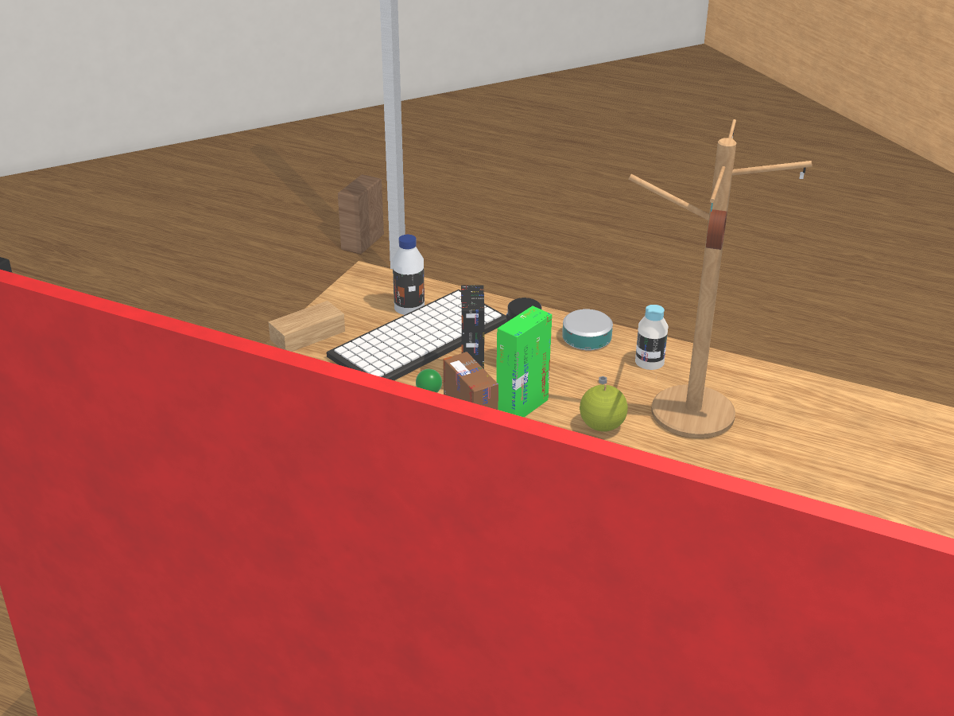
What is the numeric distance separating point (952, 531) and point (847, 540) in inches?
31.36

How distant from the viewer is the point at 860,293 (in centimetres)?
381.3

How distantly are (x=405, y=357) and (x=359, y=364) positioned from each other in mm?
78

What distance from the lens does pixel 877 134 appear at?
15.805 feet

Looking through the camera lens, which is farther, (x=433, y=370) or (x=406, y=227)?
(x=406, y=227)

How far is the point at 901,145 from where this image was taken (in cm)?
473.1

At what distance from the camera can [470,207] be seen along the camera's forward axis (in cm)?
428.6

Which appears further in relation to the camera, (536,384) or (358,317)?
(358,317)

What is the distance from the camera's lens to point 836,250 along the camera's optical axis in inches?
158.91

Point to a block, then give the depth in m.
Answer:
(307, 326), 2.082 m

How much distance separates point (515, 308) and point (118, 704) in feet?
2.762

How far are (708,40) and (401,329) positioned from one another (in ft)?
13.035

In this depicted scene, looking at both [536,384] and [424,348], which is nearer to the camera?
[536,384]

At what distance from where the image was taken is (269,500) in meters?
1.311

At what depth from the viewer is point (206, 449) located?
1.313 meters

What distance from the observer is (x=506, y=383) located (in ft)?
6.193

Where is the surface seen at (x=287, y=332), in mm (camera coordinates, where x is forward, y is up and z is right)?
(2065, 42, -318)

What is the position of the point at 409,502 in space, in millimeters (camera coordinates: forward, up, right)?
(1217, -143, -67)
